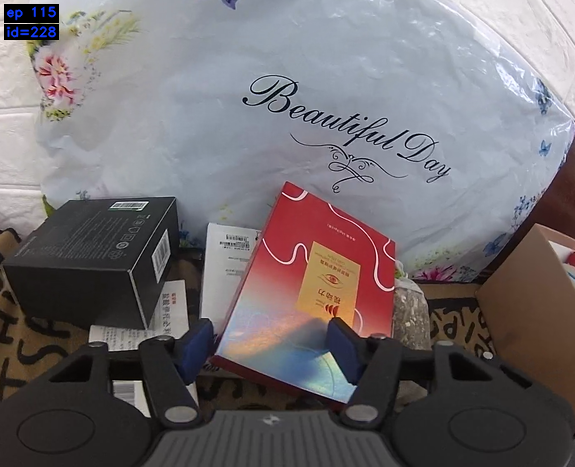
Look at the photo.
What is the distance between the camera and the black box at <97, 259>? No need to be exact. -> The scene depth at the black box at <97, 259> is 14 cm.
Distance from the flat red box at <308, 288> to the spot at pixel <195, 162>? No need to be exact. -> The 3D distance between the spot at pixel <195, 162> and the flat red box at <308, 288> comes to 12 cm.
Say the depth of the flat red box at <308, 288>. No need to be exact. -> As far as I can tell, the flat red box at <308, 288> is 17 cm from the camera.
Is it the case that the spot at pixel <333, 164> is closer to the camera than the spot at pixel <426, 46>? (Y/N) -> N.
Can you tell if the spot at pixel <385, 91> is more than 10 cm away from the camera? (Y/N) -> Y.
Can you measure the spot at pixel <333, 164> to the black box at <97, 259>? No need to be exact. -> Between the spot at pixel <333, 164> and the black box at <97, 259>, the distance is 17 cm.
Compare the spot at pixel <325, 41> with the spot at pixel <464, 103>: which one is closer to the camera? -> Looking at the spot at pixel <325, 41> and the spot at pixel <464, 103>, what sits nearer the lens is the spot at pixel <325, 41>.
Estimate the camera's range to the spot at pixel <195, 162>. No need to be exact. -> Seen from the camera, the spot at pixel <195, 162> lies at a depth of 21 cm.
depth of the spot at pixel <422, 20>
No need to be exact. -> From where the picture was taken, the spot at pixel <422, 20> is about 15 cm away.
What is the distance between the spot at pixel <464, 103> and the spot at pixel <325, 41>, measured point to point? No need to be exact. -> The spot at pixel <464, 103> and the spot at pixel <325, 41> are 12 cm apart.
